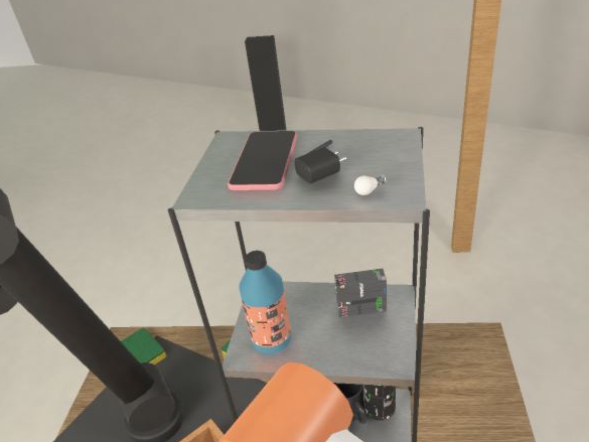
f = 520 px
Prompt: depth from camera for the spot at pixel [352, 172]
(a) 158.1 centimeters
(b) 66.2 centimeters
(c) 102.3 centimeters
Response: b

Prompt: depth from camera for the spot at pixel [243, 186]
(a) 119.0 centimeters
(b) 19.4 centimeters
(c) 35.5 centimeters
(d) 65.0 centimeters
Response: d

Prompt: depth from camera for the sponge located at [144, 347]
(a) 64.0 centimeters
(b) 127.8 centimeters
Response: b

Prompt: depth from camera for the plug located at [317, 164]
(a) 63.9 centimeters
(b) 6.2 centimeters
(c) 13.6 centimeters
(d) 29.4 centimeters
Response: a

